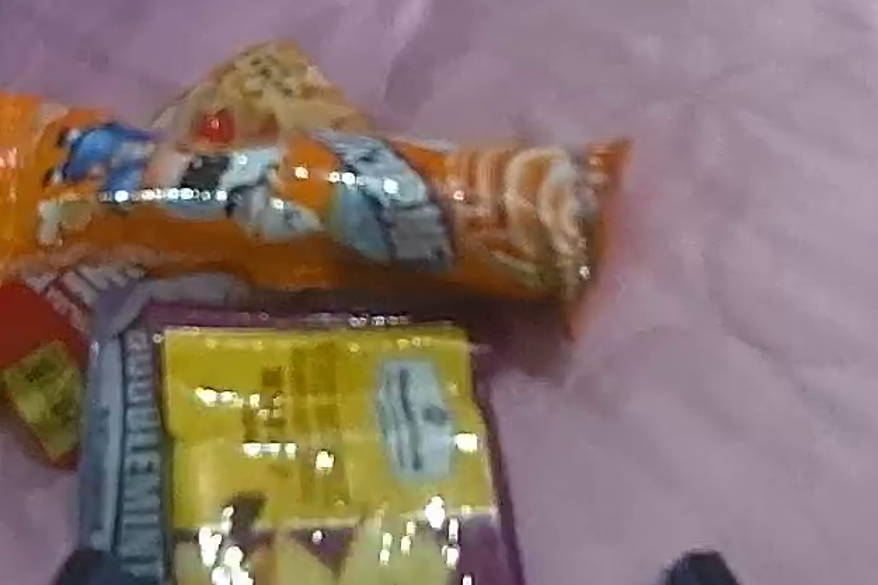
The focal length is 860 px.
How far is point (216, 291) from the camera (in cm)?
14.7
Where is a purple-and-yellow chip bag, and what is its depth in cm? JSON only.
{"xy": [347, 547], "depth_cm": 12.9}
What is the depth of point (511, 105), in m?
0.174
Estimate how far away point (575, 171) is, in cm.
14.7
